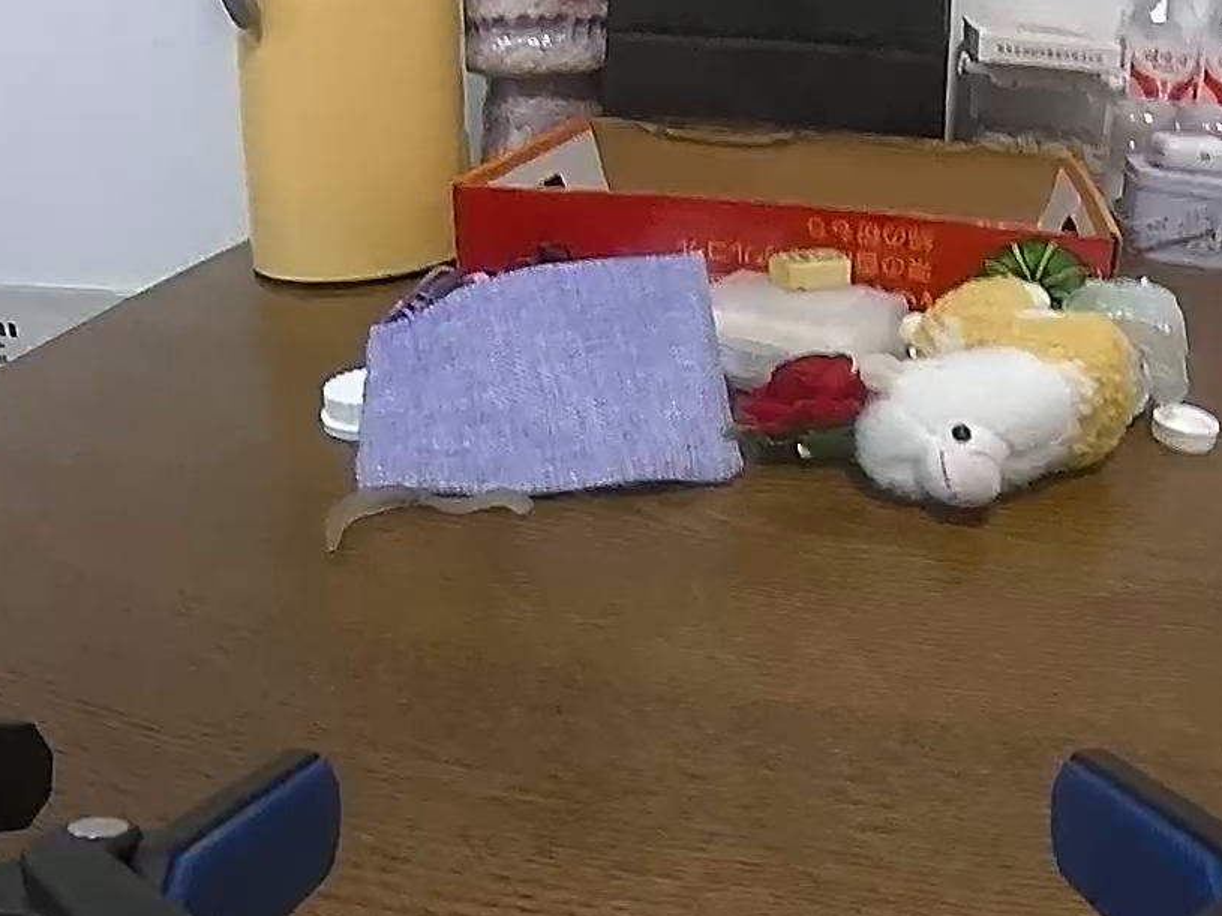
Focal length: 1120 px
If I put my fingers on the left side of the purple cloth pouch at pixel (x=557, y=374), from the camera's view, are they between the purple cloth pouch at pixel (x=557, y=374) and the small yellow block at pixel (x=798, y=266)?
no
Sweeping your gaze from the left side of the picture, which of the purple cloth pouch at pixel (x=557, y=374) or the small yellow block at pixel (x=798, y=266) would you notice earlier?
the purple cloth pouch
